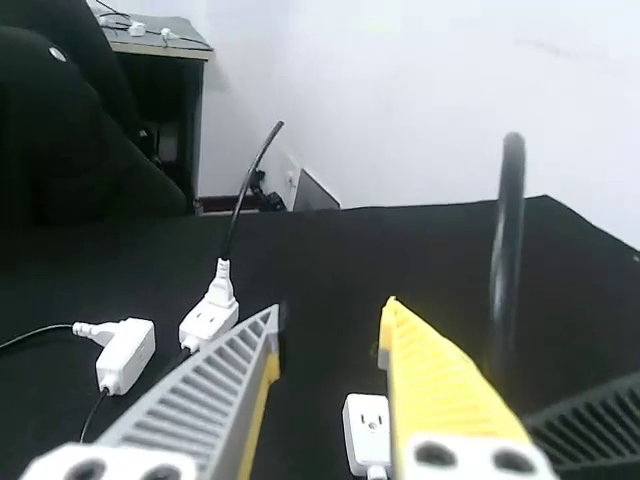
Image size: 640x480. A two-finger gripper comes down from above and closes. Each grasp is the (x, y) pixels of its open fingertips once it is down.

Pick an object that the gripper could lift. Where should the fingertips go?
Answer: [[83, 366], [171, 348]]

